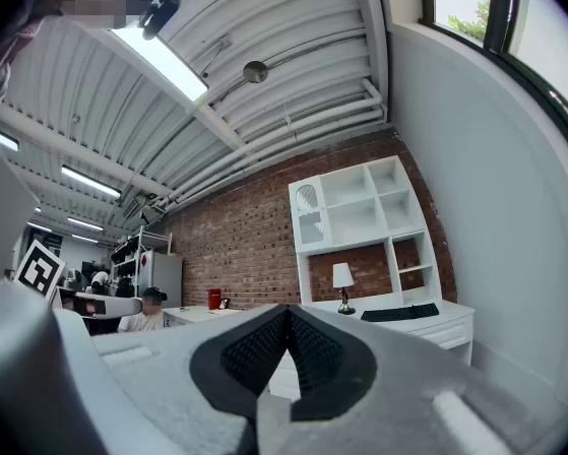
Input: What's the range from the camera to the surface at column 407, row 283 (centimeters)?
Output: about 100.2 centimeters
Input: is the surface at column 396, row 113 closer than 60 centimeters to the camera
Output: no
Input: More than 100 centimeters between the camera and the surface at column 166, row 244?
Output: yes
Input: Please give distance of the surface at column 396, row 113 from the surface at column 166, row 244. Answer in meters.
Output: about 4.197 meters
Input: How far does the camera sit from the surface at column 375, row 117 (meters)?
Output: about 1.257 meters
